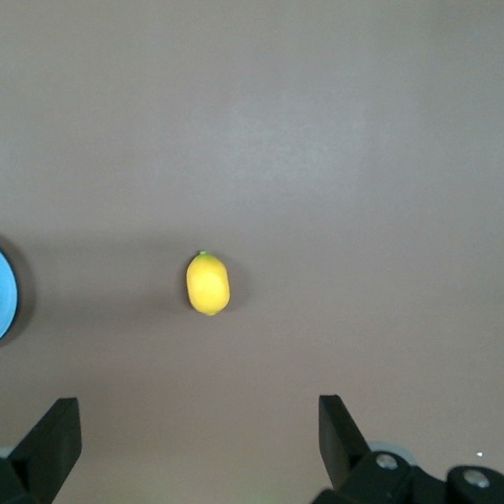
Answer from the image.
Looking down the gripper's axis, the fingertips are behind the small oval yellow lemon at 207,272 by 39.5 centimetres.
